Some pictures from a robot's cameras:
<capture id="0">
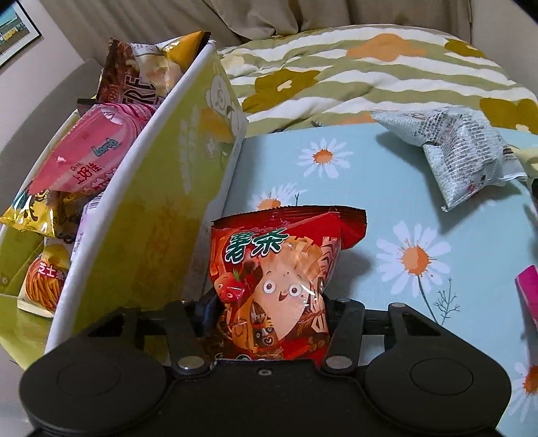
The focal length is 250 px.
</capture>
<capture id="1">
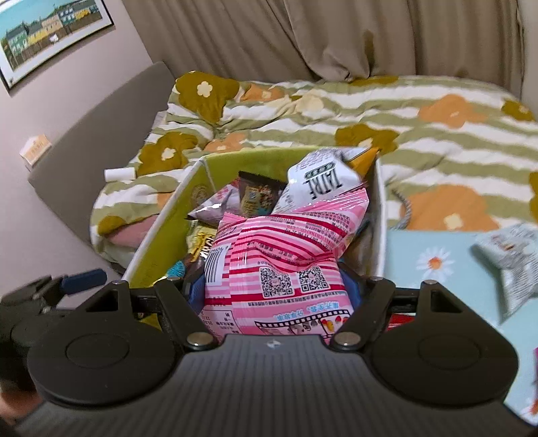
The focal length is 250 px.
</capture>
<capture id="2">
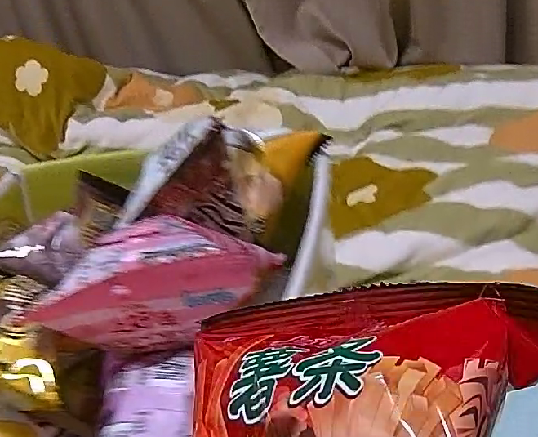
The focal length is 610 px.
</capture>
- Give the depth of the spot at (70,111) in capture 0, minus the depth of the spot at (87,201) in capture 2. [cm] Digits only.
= 51.8
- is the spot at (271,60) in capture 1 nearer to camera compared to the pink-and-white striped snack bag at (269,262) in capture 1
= no
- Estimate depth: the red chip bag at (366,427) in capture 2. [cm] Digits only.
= 9.7
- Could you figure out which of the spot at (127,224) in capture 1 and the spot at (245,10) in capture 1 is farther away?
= spot at (245,10) in capture 1
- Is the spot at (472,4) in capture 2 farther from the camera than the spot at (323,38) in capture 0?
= yes
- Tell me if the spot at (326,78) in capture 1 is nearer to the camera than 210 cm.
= yes
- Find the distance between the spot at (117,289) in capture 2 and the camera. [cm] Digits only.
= 27.5
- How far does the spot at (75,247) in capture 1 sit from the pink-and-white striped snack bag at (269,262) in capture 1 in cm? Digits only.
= 123.5
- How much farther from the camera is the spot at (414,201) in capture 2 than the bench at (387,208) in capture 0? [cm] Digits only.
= 66.6
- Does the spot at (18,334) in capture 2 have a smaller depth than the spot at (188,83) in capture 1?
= yes
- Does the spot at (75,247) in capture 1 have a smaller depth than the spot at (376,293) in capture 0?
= no
